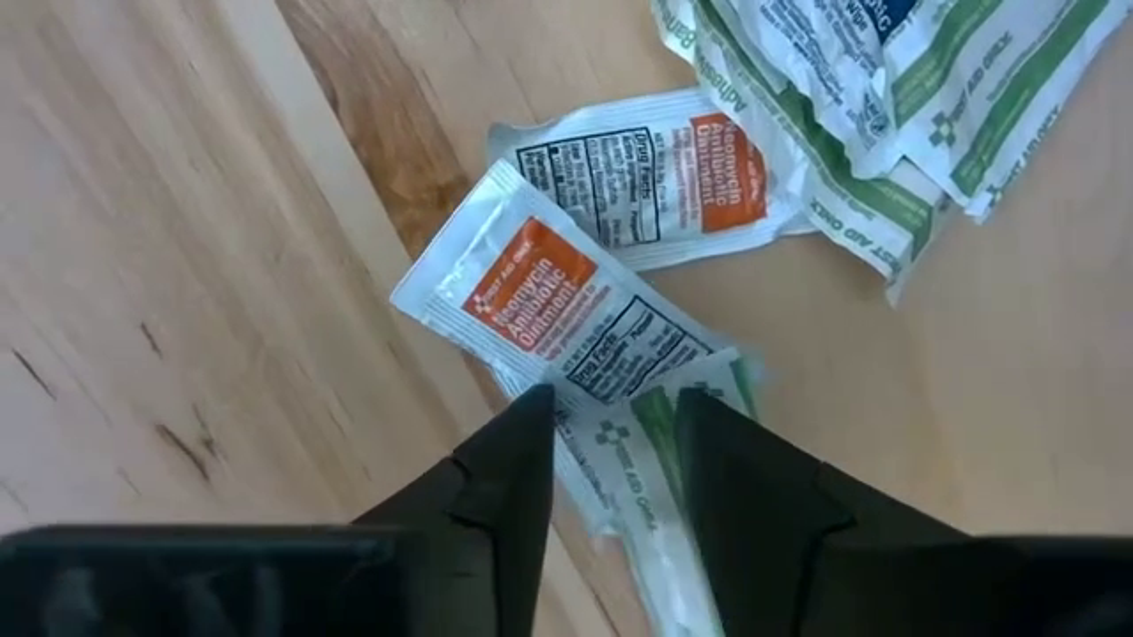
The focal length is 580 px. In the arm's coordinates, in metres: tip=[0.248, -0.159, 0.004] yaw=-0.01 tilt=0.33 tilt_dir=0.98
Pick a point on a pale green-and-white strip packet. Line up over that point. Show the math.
Pale green-and-white strip packet: pixel (647, 478)
Where the gripper would land: (623, 423)
Offset right in the image ≈ 0.005 m
Offset up in the image ≈ -0.011 m
Image right, in the arm's axes = (cos(yaw), sin(yaw)) = (cos(-0.01), sin(-0.01)) = (1.000, -0.010)
Image up, in the arm's axes = (-sin(yaw), cos(yaw)) = (0.010, 1.000)
Move = offset right · image right + offset up · image up = 0.005 · (1.000, -0.010) + (-0.011) · (0.010, 1.000) = (0.005, -0.011) m
Goal = tip + move = (0.248, -0.159) + (0.005, -0.011) = (0.253, -0.170) m
Distance to move = √(0.005² + (-0.011)²) = 0.012 m
Lined up before the move (within 0.02 m)? 0.012 < 0.02, so yes
